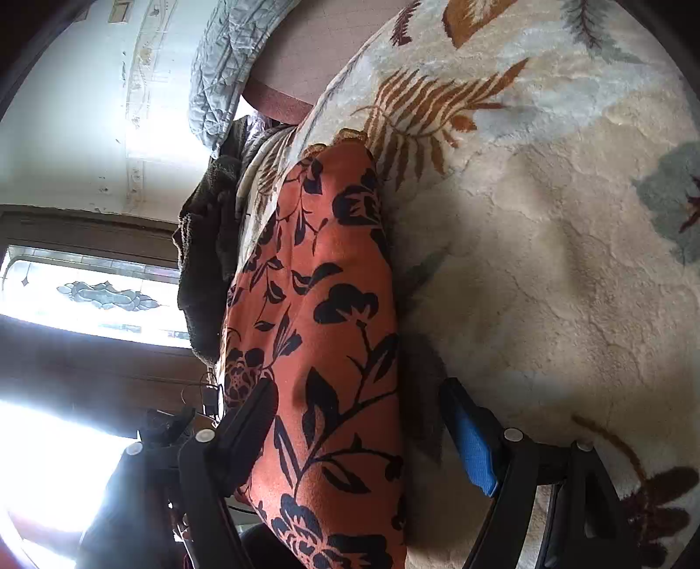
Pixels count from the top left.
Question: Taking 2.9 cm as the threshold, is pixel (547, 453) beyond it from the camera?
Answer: yes

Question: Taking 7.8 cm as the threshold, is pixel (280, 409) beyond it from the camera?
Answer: yes

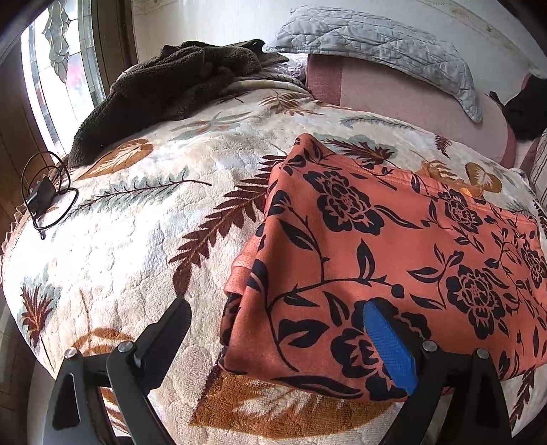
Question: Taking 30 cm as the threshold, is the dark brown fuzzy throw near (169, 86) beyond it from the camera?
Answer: yes

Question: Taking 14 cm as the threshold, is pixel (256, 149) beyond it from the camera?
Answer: yes

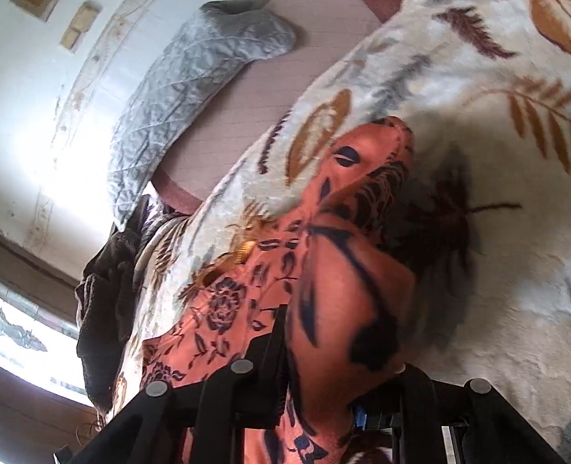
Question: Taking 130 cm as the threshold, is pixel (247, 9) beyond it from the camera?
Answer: no

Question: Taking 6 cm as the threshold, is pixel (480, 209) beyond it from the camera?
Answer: yes

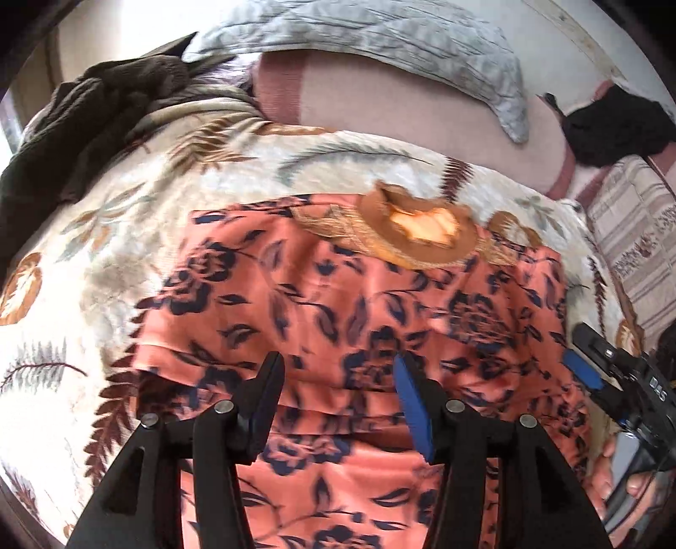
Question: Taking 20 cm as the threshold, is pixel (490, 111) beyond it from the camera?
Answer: yes

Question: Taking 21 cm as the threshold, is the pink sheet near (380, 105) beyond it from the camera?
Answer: yes

